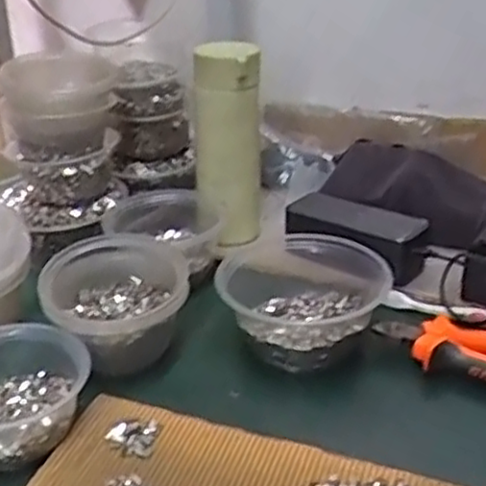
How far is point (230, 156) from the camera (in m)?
0.684
